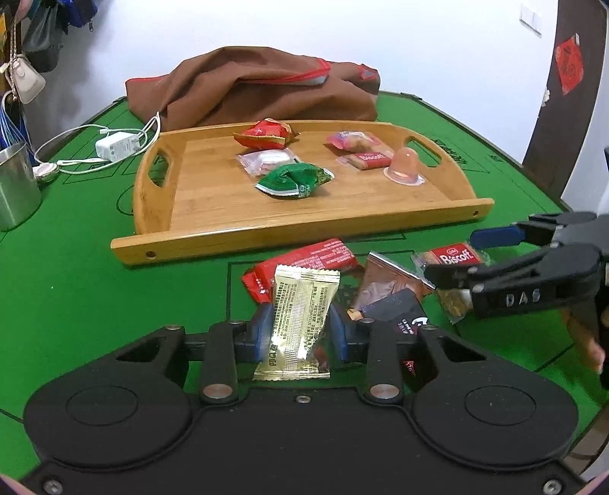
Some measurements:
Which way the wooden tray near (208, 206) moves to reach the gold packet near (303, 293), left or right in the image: right.
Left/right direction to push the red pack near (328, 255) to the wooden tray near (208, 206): left.
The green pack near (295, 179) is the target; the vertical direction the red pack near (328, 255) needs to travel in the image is up.
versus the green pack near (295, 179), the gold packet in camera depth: closer
